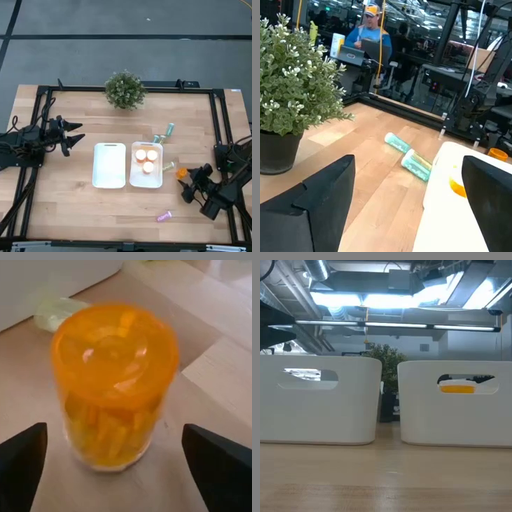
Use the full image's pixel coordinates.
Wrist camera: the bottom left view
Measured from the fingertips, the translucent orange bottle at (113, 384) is 4.5cm away.
